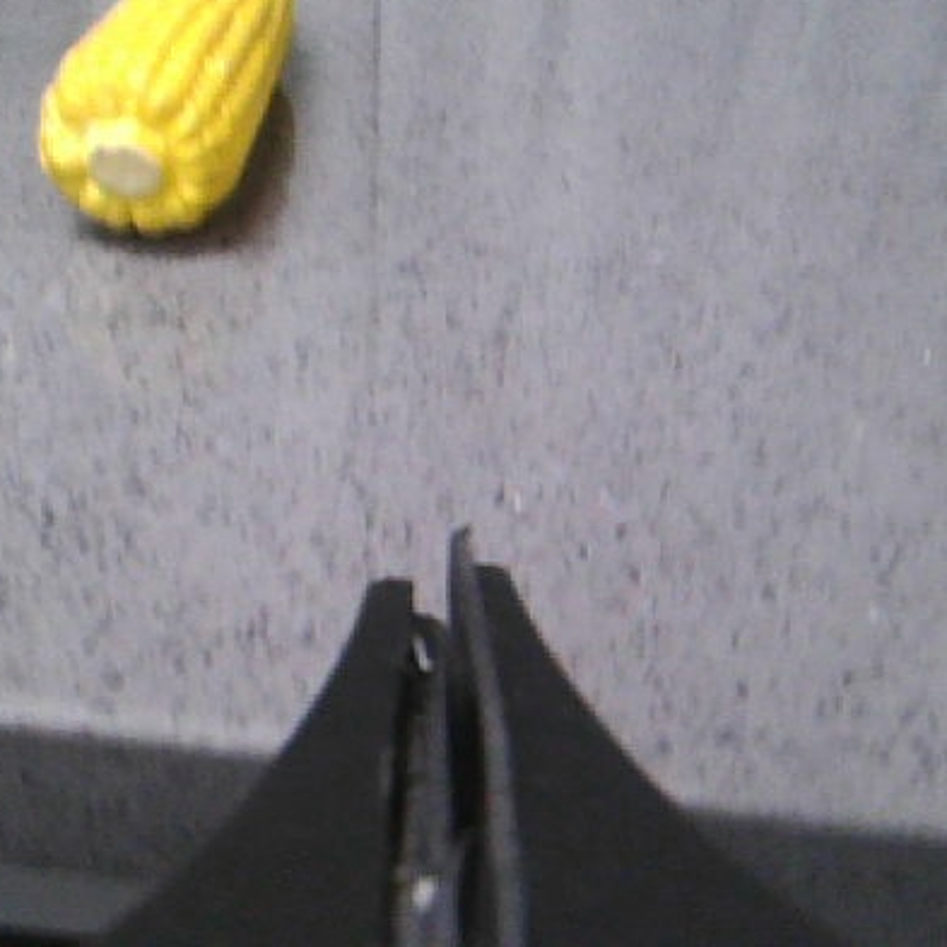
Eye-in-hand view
Distance from the jaw tips to the yellow corn along the approach axis? No need to be exact.
19 cm

Tell me the horizontal and vertical moves to align the end effector with the yellow corn. No need to be exact.
7 cm left, then 2 cm up

